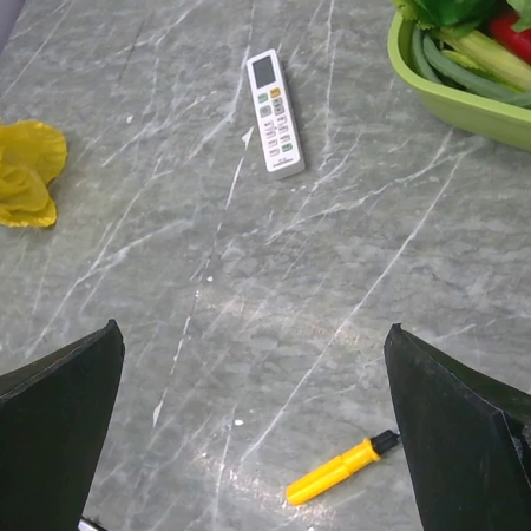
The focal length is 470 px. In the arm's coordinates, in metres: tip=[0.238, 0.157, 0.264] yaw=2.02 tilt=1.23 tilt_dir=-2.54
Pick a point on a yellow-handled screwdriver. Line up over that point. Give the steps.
Yellow-handled screwdriver: pixel (366, 453)
Where the gripper would land: (389, 398)
Error right in the picture ~ -0.018 m
Error up in the picture ~ -0.041 m
Picture right, in the arm's axes = (cos(yaw), sin(yaw)) = (cos(2.02), sin(2.02)) = (-0.434, 0.901)
Picture up, in the arm's axes = (-sin(yaw), cos(yaw)) = (-0.901, -0.434)
Move = error right * picture right + error up * picture up = -0.018 * (-0.434, 0.901) + (-0.041) * (-0.901, -0.434) = (0.045, 0.002) m
Goal = tip + move = (0.238, 0.157) + (0.045, 0.002) = (0.283, 0.159) m
Distance to move = sqrt(0.045**2 + 0.002**2) = 0.045 m
Already lined up (within 0.02 m)? 0.045 >= 0.02, so no
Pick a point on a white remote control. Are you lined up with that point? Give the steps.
White remote control: pixel (284, 159)
Where the gripper would land: (389, 398)
Error right in the picture ~ -0.078 m
Error up in the picture ~ 0.227 m
Picture right, in the arm's axes = (cos(yaw), sin(yaw)) = (cos(2.02), sin(2.02)) = (-0.434, 0.901)
Picture up, in the arm's axes = (-sin(yaw), cos(yaw)) = (-0.901, -0.434)
Move = error right * picture right + error up * picture up = -0.078 * (-0.434, 0.901) + 0.227 * (-0.901, -0.434) = (-0.171, -0.169) m
Goal = tip + move = (0.238, 0.157) + (-0.171, -0.169) = (0.067, -0.012) m
Distance to move = sqrt((-0.171)**2 + (-0.169)**2) = 0.240 m
Lined up (within 0.02 m)? 0.240 >= 0.02, so no
